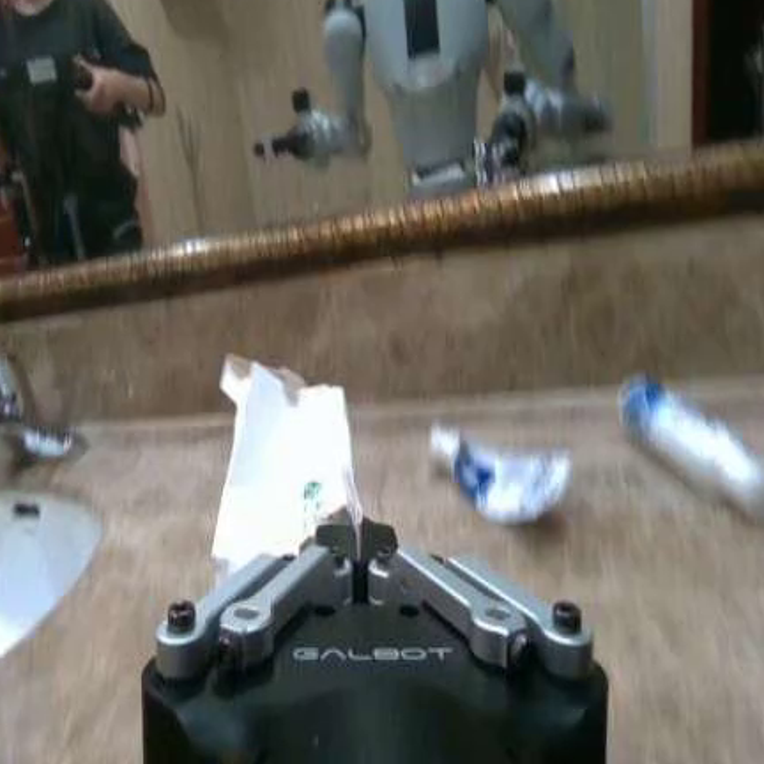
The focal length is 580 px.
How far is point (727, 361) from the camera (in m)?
0.557
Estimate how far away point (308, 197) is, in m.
2.673
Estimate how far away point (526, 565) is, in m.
0.433
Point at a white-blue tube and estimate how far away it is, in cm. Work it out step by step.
Pixel: (508, 487)
Edge pixels: (486, 516), (500, 452)
Span in pixels = √((500 - 486)² + (516 - 452)²) = 66 px
True span ≈ 5.5 cm
Distance = focal length × true span / span in pixels = 580 × 5.5 / 66 = 48.3 cm
